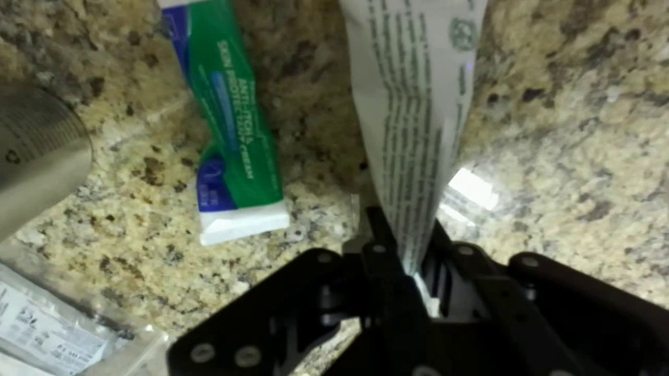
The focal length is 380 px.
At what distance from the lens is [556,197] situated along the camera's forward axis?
16.9cm

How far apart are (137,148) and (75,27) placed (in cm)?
4.9

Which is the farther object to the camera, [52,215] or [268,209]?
[52,215]

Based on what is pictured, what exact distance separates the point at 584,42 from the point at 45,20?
0.202 meters

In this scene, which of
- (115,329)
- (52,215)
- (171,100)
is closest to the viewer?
(171,100)

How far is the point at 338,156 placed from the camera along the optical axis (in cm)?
16.3

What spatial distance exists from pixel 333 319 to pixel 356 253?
0.079ft

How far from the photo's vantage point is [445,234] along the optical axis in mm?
142

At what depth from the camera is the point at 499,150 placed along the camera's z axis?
161mm

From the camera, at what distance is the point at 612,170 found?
0.164 metres

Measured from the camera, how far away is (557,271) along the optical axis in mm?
115

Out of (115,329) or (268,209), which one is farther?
(115,329)

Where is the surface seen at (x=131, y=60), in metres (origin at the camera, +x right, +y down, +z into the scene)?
(-0.078, -0.050, 0.148)

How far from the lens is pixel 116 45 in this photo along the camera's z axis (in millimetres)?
146

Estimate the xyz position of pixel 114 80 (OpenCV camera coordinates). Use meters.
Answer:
(-0.087, -0.044, 0.151)

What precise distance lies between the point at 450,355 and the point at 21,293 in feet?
0.692

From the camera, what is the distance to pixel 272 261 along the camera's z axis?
0.185 metres

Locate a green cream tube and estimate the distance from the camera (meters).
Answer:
(235, 115), 0.136 meters
